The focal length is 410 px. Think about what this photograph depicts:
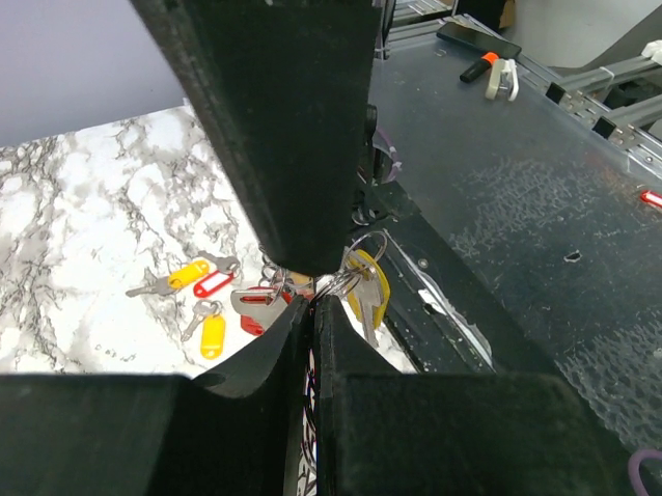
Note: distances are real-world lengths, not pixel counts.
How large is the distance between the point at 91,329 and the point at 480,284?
42.8 cm

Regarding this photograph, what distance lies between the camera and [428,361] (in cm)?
41.4

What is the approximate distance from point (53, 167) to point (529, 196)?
66.3 cm

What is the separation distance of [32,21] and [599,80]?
35.63 inches

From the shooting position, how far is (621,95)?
753 millimetres

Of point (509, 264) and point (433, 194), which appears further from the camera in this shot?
point (433, 194)

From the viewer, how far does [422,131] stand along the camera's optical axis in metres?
0.649

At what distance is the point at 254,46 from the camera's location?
71 millimetres

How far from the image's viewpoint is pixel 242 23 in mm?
70

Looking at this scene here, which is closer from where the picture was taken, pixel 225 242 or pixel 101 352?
pixel 101 352

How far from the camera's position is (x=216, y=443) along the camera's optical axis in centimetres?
3.9

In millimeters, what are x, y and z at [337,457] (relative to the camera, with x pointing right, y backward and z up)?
(0, -30, -15)

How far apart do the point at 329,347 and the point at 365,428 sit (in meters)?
0.064

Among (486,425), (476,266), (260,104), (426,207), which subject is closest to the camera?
(486,425)

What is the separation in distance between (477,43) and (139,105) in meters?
0.651

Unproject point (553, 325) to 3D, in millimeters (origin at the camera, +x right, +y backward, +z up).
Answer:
(248, -447, -86)

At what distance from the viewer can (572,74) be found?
0.783 m

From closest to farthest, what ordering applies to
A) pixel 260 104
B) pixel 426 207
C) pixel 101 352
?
pixel 260 104 < pixel 101 352 < pixel 426 207

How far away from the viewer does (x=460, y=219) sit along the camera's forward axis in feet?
1.762

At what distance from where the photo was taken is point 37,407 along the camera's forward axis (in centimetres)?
3.2

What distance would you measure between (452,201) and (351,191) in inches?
19.80

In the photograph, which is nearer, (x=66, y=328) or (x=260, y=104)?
(x=260, y=104)

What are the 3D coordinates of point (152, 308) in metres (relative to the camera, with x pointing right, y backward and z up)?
(-0.191, -0.434, -0.065)
